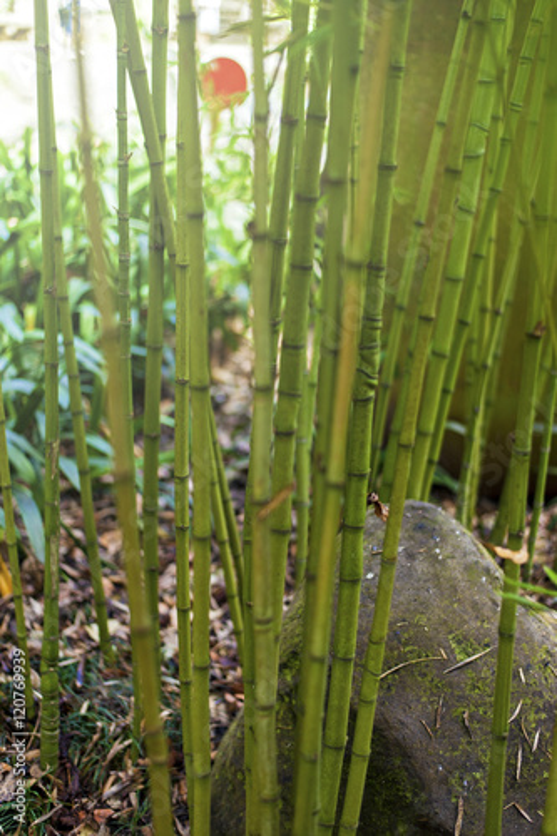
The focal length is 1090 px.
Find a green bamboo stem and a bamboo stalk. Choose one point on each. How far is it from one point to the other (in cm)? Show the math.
Green bamboo stem: pixel (390, 560), depth: about 129.0 cm
Bamboo stalk: pixel (519, 448), depth: about 132.0 cm
Difference across the image: about 20.6 cm
Depth difference = 132.0 - 129.0 = 3.0 cm
Straight-line distance = sqrt(difference across the image^2 + depth difference^2) = sqrt(20.6^2 + 3.0^2) = 20.8 cm
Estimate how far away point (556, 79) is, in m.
1.129
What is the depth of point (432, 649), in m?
1.626
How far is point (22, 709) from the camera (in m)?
1.867
